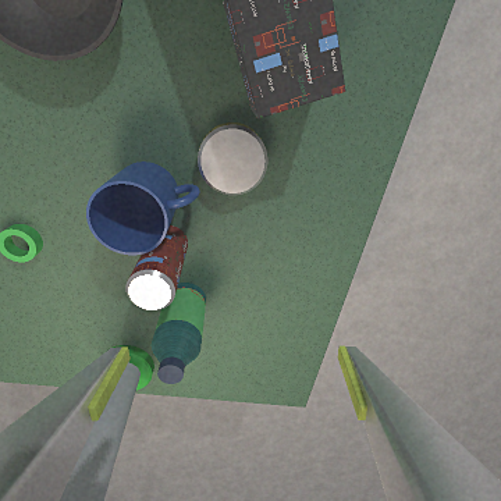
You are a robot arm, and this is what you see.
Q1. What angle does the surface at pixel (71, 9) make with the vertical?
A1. 89°.

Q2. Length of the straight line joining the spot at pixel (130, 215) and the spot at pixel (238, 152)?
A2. 17.5 cm.

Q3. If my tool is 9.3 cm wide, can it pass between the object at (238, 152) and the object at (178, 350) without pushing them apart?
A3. Yes.

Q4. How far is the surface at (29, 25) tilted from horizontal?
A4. 41°.

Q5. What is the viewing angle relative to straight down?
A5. 27°.

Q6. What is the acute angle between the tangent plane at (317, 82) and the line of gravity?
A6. 90°.

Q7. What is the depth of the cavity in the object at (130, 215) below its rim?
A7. 9.6 cm.

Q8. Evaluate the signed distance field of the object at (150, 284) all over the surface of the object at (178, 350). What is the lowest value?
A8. 4.5 cm.

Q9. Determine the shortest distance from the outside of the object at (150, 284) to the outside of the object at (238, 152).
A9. 8.1 cm.

